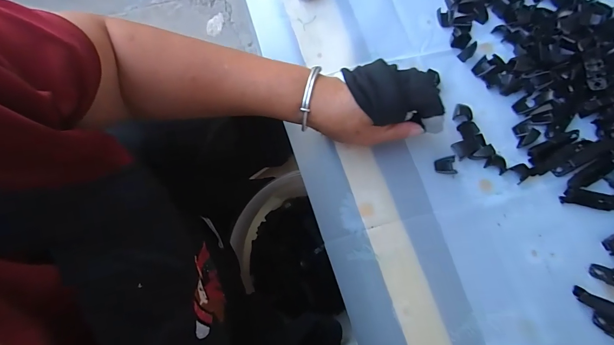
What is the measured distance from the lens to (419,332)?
295 mm

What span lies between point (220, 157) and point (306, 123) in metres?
0.152

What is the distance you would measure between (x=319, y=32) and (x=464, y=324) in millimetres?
349

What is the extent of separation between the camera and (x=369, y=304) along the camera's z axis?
0.318 m

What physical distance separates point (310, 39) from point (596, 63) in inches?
12.73

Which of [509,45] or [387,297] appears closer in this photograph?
[387,297]

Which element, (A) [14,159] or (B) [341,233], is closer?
(A) [14,159]

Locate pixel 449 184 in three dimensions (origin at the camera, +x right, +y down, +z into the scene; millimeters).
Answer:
(149, 13, 337)

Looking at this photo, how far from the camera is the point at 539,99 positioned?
0.366m

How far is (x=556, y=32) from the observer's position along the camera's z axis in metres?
0.375

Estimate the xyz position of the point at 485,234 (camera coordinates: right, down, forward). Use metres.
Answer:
(0.180, 0.063, 0.326)

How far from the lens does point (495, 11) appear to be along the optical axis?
407 mm

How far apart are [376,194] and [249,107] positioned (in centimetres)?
15.5

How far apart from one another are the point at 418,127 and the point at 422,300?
0.539 ft

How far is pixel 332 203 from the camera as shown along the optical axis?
13.58 inches

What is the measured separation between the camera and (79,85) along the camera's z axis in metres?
0.225

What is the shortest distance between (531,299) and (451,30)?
31.2 cm

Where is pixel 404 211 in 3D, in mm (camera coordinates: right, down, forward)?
(99, 40, 330)

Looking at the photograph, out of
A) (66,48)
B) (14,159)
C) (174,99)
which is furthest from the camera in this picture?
(174,99)

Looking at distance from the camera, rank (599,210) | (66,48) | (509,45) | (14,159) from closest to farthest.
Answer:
(14,159), (66,48), (599,210), (509,45)

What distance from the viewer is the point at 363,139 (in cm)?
31.1

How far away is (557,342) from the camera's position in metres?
0.296

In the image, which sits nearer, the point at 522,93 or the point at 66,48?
the point at 66,48
